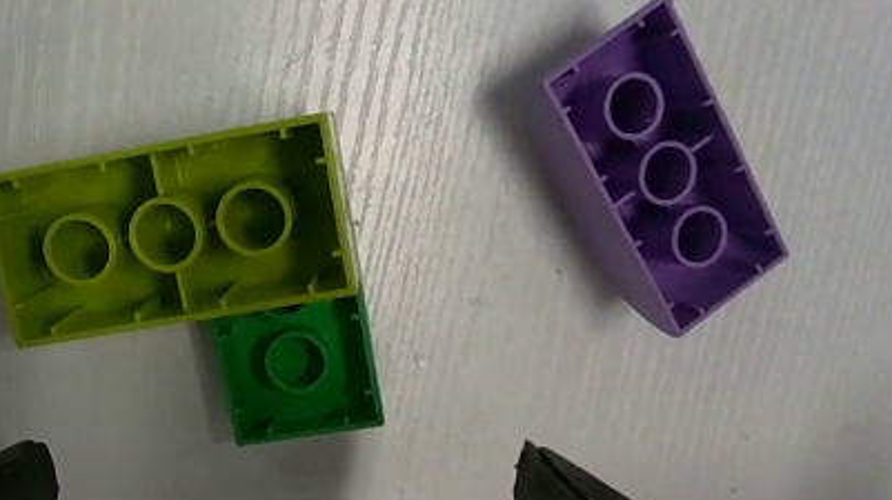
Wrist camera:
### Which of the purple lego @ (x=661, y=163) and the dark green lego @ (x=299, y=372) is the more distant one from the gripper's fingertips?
the purple lego

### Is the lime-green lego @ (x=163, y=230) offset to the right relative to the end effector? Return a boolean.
false

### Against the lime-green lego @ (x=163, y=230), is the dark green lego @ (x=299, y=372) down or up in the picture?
down

